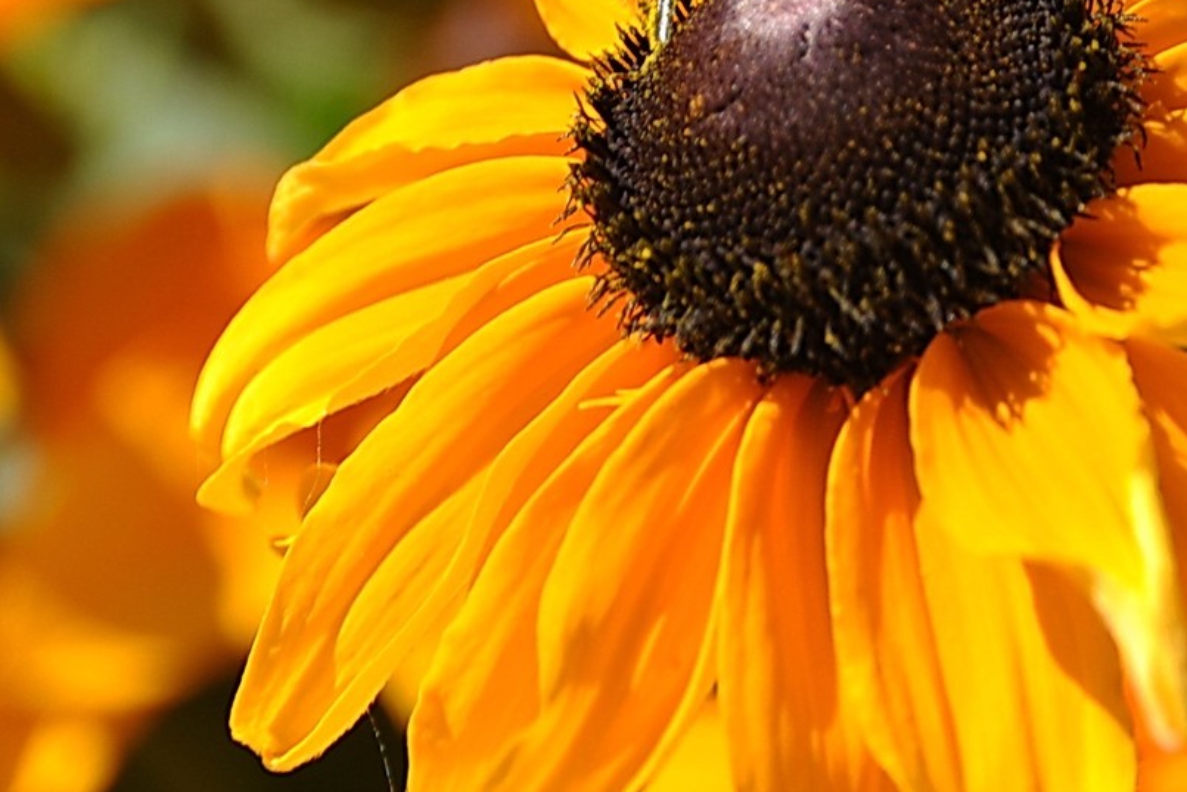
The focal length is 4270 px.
| the flower disc florets at (x=854, y=142) → the yellow flower at (x=985, y=418) length | 1.4 centimetres |
| distance camera to the yellow petal at (x=985, y=720) | 16.1 centimetres |
| camera-to-yellow flower at (x=985, y=418) distance | 16.6 centimetres |
